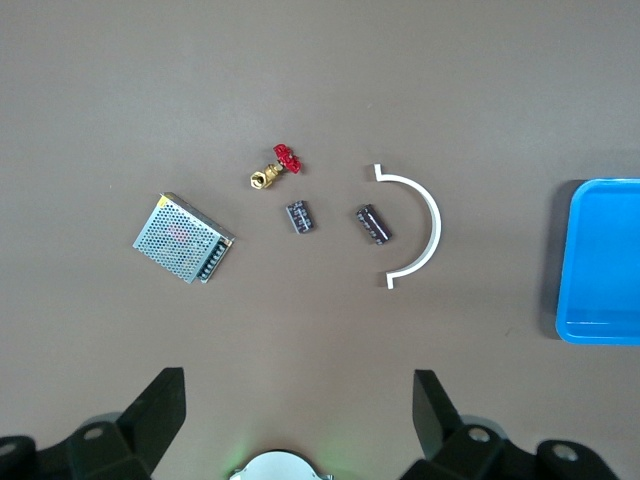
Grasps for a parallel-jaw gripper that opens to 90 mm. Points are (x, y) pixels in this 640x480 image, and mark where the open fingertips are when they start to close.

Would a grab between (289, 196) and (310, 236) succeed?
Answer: Yes

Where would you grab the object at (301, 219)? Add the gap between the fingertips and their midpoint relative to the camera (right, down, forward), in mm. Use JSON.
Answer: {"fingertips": [[287, 222], [314, 210]], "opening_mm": 47, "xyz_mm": [-36, -45, 622]}

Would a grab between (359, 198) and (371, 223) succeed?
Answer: No

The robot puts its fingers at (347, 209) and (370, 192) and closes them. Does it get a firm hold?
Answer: No

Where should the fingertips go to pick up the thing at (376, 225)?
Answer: [[360, 231], [385, 215]]

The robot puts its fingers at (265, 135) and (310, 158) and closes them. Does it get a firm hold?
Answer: No

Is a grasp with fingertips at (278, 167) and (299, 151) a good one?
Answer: Yes

